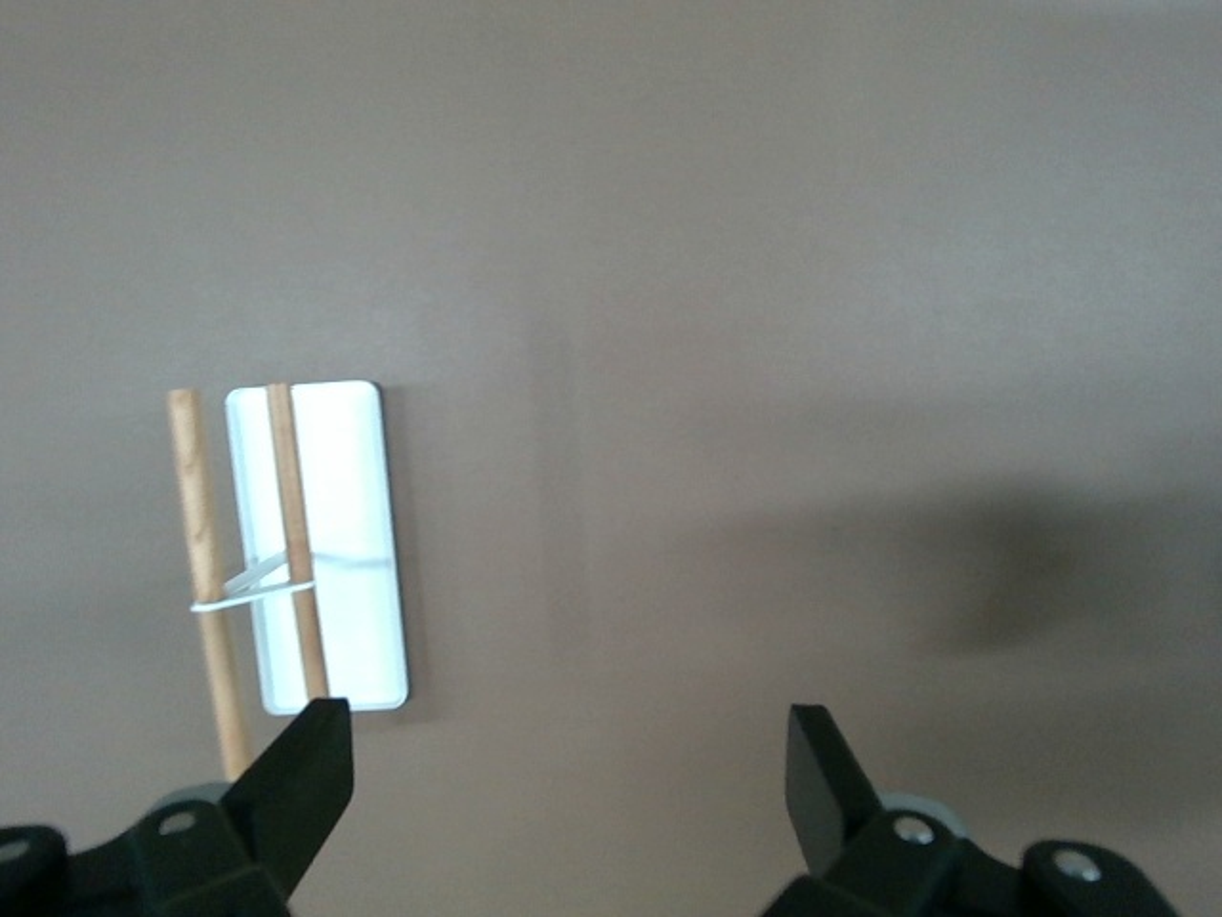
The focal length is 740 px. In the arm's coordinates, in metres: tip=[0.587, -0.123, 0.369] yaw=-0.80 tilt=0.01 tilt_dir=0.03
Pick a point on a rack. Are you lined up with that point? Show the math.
Rack: pixel (356, 535)
Going straight down, the gripper lands at: (599, 511)
Gap right in the picture ≈ -0.176 m
Gap up in the picture ≈ -0.013 m
Picture right, in the arm's axes = (cos(yaw), sin(yaw)) = (cos(-0.80), sin(-0.80)) = (0.697, -0.717)
Picture up, in the arm's axes = (-sin(yaw), cos(yaw)) = (0.717, 0.697)
Move = gap right × picture right + gap up × picture up = -0.176 × (0.697, -0.717) + (-0.013) × (0.717, 0.697) = (-0.132, 0.117) m
Goal = tip + move = (0.587, -0.123) + (-0.132, 0.117) = (0.455, -0.006) m
Distance to move = √((-0.132)² + 0.117²) = 0.176 m
Lined up (within 0.02 m)? 0.176 ≥ 0.02, so no
